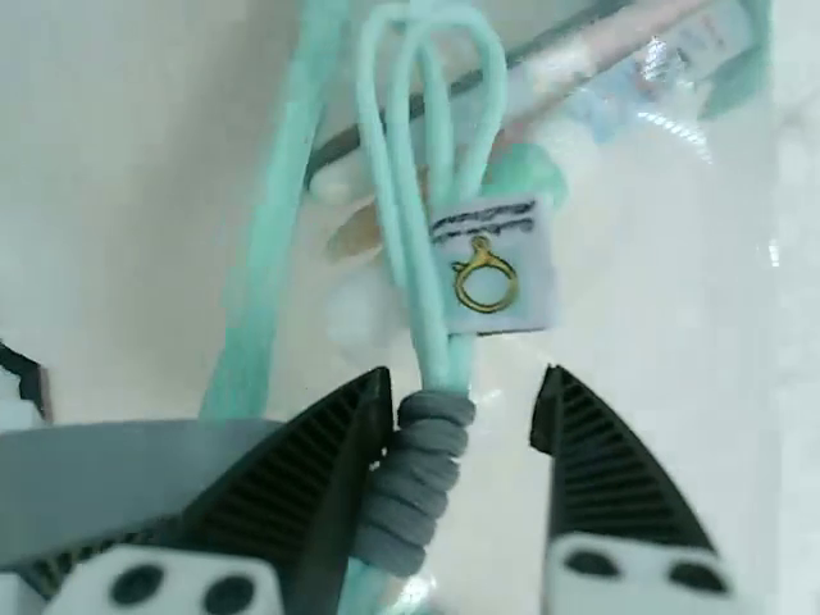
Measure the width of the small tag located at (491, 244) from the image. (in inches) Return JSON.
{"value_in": 1.0}

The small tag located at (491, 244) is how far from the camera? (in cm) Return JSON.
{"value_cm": 12.9}

